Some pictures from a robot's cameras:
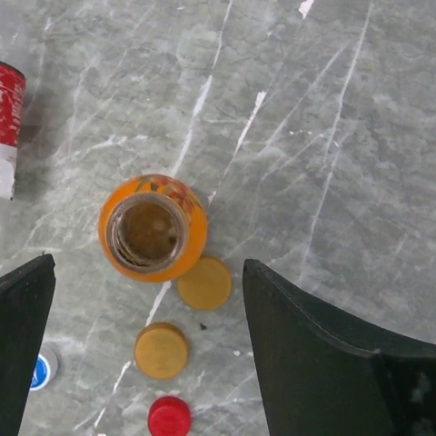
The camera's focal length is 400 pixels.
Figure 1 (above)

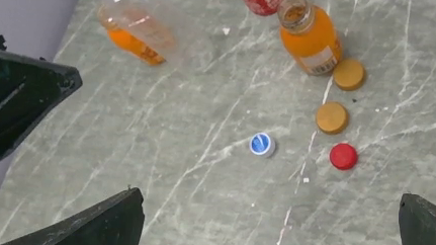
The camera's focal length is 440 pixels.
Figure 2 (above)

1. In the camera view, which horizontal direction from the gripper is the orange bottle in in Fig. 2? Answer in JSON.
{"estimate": "right"}
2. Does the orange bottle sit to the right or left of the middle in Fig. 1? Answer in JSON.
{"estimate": "left"}
